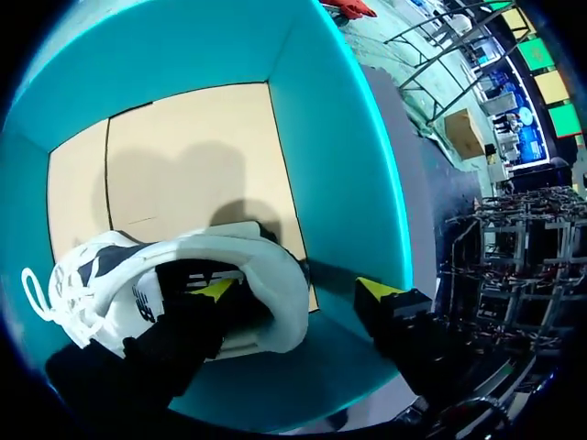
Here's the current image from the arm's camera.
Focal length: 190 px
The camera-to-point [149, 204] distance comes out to 155 millimetres.
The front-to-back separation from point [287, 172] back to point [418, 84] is 1020 millimetres.
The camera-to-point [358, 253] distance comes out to 121 millimetres.
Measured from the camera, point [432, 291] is 308 millimetres away.
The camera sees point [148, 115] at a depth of 153 millimetres.
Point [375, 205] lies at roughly 97 millimetres from the camera.
